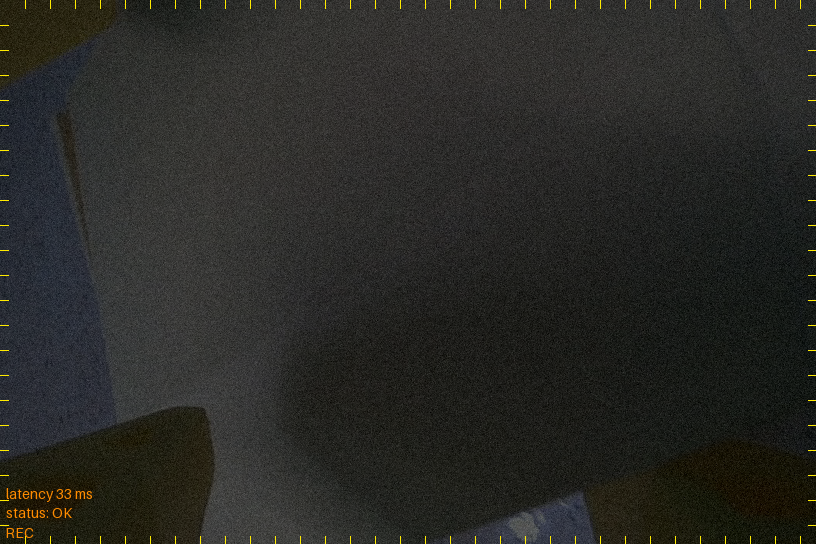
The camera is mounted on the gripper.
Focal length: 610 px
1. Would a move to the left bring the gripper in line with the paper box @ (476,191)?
No
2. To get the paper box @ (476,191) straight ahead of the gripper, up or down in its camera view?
Up
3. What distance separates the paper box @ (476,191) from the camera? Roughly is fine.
8 cm
